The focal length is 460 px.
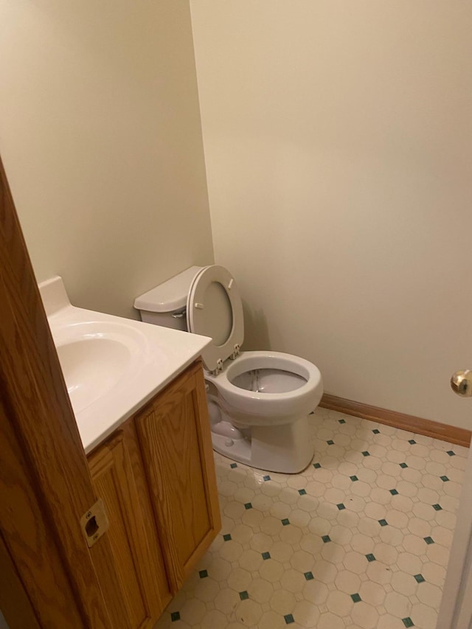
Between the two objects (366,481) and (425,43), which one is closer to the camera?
(425,43)

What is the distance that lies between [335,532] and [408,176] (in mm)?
1318

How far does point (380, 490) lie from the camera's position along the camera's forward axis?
181 cm

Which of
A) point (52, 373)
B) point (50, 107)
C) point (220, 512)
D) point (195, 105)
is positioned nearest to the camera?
point (52, 373)

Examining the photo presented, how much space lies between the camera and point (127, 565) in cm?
111

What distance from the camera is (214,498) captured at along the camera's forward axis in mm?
1468

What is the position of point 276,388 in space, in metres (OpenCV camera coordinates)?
(0.18, 0.33, 2.01)

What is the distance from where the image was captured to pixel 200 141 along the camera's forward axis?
2027mm

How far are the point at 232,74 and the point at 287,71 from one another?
24cm

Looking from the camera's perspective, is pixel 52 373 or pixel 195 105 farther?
pixel 195 105

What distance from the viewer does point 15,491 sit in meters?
0.49

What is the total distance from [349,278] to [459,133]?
0.68 m

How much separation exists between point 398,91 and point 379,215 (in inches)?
17.2

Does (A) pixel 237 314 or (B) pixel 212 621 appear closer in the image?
(B) pixel 212 621

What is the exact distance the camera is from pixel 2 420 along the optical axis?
46cm

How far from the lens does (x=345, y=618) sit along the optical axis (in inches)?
54.9

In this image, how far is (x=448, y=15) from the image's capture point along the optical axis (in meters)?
1.44

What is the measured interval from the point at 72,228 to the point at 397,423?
1.62 m

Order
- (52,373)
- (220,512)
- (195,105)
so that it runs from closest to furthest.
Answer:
(52,373) → (220,512) → (195,105)

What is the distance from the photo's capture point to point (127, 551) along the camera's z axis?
3.64 feet

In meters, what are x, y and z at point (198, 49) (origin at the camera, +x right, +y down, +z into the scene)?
(-0.16, -1.08, 1.88)

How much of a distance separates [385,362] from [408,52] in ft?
3.94

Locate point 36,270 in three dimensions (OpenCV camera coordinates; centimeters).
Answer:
(-61, -13, 141)
